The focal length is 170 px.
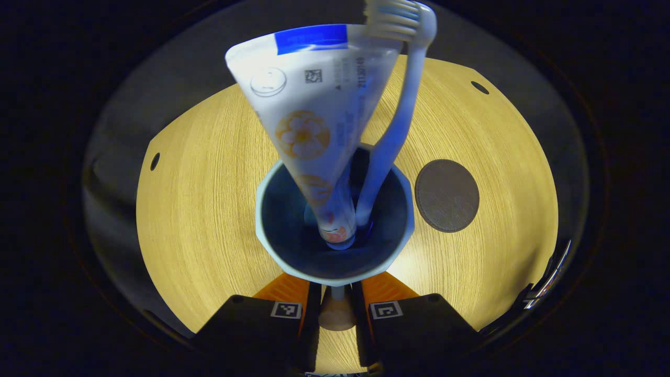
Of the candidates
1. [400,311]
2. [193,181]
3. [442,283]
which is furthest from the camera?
[193,181]

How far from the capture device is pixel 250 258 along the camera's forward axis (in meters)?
0.191

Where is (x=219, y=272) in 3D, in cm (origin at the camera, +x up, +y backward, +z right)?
(-14.3, -18.7, -17.9)

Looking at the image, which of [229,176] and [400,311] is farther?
[229,176]

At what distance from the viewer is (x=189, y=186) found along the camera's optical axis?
22.0 centimetres

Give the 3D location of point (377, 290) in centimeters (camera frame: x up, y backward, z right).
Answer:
(-6.2, -7.6, 2.5)

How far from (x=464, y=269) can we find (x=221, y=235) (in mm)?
360

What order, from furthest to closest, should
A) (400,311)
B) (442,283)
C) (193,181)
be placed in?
(193,181), (442,283), (400,311)

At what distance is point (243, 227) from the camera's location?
0.657ft

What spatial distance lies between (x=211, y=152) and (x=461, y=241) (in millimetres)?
425

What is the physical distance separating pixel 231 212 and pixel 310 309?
19.9cm

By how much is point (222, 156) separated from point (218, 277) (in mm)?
224

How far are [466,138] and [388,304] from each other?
0.959 feet

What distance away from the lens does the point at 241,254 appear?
0.631 ft

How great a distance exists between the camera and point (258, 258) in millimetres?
190

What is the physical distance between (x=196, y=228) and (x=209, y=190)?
0.256ft

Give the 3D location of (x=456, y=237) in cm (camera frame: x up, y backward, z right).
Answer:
(-6.8, -17.2, 16.3)

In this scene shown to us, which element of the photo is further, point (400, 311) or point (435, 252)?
point (435, 252)

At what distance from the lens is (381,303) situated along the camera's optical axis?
62mm

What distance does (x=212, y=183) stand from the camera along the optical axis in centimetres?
21.7

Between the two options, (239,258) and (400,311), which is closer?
(400,311)

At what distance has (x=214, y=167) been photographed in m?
0.223

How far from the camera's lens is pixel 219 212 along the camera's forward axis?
20.8 cm
